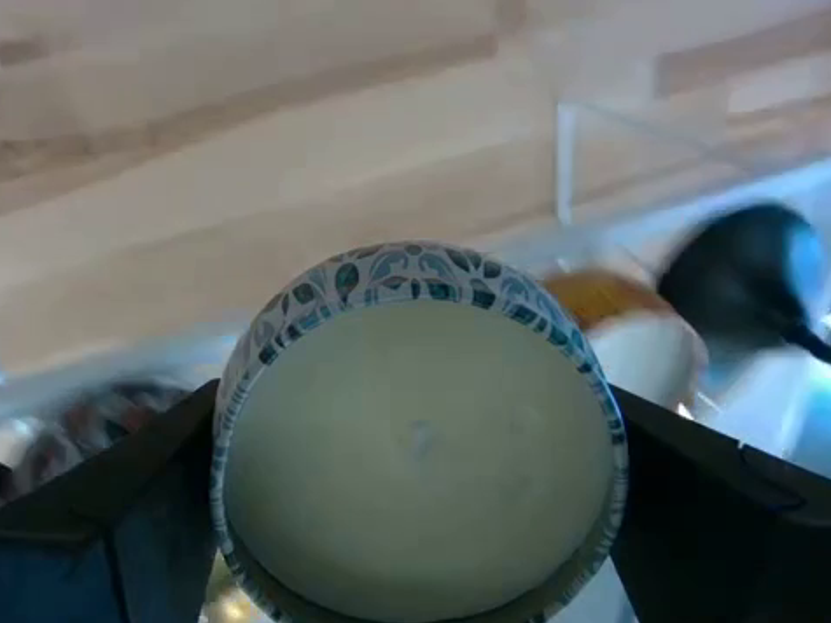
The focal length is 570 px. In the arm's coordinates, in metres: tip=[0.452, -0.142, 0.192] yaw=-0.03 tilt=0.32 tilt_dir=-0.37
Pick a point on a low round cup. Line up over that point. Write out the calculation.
Low round cup: pixel (418, 429)
Going straight down, the gripper lands at: (415, 411)
Error right in the picture ≈ -0.005 m
Error up in the picture ≈ 0.007 m (measured in the arm's xy plane; from this camera angle, the point appears below the landing spot)
Picture right, in the arm's axes = (cos(yaw), sin(yaw)) = (cos(-0.03), sin(-0.03)) = (1.000, -0.030)
Picture up, in the arm's axes = (-sin(yaw), cos(yaw)) = (0.030, 1.000)
Move = error right × picture right + error up × picture up = -0.005 × (1.000, -0.030) + 0.007 × (0.030, 1.000) = (-0.005, 0.007) m
Target = tip + move = (0.452, -0.142) + (-0.005, 0.007) = (0.447, -0.135) m
Distance to move = √((-0.005)² + 0.007²) = 0.009 m
Already lined up (within 0.02 m)? 0.009 < 0.02, so yes
